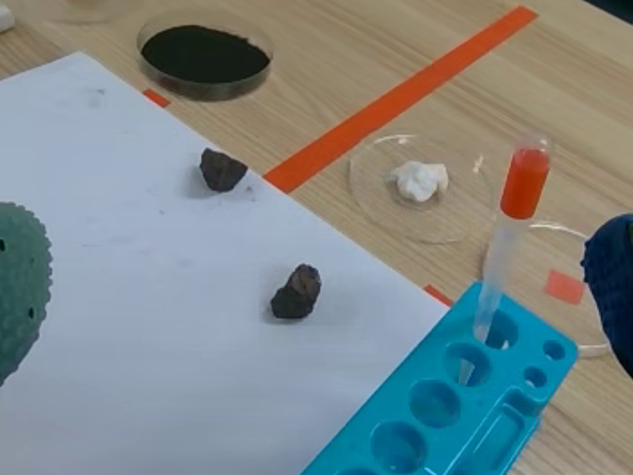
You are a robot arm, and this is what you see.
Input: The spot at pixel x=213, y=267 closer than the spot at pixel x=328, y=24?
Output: yep
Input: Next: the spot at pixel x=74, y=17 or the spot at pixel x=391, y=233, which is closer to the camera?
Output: The closer one is the spot at pixel x=391, y=233.
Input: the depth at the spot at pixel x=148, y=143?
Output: Roughly 0.416m from the viewpoint.
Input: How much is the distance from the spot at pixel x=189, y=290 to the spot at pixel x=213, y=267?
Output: It comes to 0.018m.
